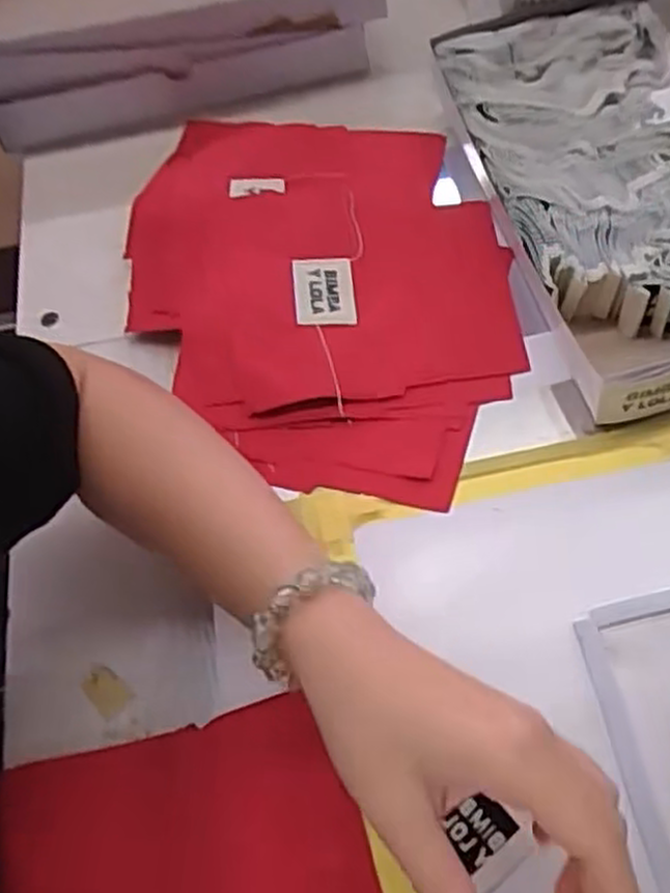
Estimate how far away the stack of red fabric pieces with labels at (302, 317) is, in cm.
50.1
